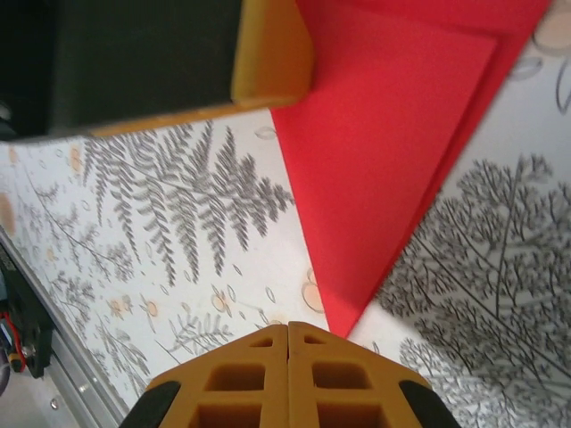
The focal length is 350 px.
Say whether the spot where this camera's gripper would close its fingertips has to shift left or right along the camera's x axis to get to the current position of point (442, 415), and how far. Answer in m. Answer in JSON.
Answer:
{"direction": "right", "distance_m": 0.024}

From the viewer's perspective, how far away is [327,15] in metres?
0.104

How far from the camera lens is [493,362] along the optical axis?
91 millimetres

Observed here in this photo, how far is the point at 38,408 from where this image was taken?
0.344 meters

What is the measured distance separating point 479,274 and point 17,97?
0.110 metres

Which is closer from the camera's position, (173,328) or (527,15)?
(527,15)

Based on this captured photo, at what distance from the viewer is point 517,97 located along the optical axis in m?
0.080

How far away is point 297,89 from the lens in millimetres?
100

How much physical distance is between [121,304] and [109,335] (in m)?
0.034

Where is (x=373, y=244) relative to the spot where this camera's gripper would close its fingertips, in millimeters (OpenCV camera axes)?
(26, -25, 12)

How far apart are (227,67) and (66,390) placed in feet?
1.094

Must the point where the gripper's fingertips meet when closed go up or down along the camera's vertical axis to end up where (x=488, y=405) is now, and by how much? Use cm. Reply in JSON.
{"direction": "down", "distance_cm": 1.7}

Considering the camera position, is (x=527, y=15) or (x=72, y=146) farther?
(x=72, y=146)

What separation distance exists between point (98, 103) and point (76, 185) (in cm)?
18.7

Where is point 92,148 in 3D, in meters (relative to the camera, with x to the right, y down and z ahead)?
(-0.114, -0.038, 0.205)

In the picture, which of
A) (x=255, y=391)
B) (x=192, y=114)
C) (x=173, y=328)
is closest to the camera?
(x=255, y=391)

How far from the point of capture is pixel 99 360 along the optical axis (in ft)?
0.803

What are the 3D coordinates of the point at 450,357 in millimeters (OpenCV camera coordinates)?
(46, 40, 98)

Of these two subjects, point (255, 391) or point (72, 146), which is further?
point (72, 146)

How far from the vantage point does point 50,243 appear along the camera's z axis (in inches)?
10.53

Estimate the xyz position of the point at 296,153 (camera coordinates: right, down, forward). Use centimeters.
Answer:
(0.3, -2.0, 11.7)

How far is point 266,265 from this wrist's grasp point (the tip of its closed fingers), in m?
0.044

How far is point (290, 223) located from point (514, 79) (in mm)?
76

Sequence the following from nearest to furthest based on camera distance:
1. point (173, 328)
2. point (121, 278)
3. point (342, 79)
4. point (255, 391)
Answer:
point (255, 391) < point (342, 79) < point (173, 328) < point (121, 278)

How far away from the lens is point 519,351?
0.087 meters

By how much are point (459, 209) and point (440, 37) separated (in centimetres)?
4.4

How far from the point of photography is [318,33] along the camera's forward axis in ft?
0.349
